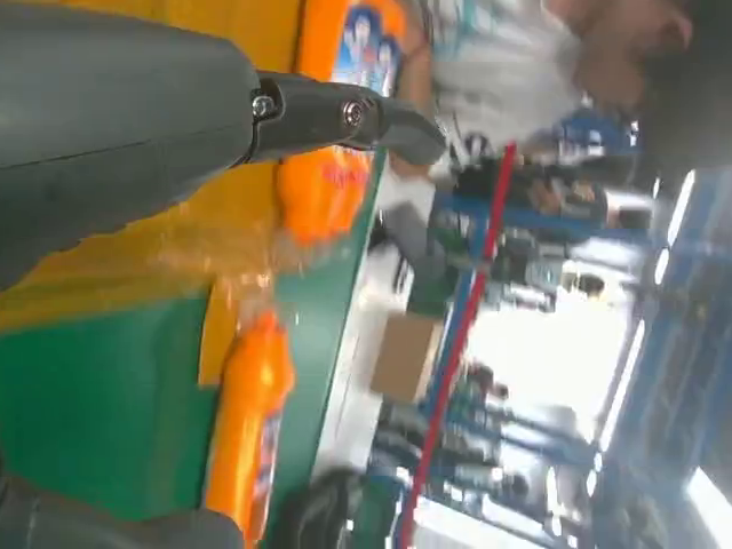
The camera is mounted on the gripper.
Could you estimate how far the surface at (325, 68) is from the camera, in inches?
Approx. 17.2 in
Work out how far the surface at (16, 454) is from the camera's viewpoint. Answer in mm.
Approx. 297 mm
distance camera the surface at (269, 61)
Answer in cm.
Approx. 44.7 cm
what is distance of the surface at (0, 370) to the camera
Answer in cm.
Approx. 27.0 cm
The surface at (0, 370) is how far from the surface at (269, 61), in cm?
Approx. 33.3 cm
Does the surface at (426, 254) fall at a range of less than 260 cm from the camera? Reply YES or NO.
YES
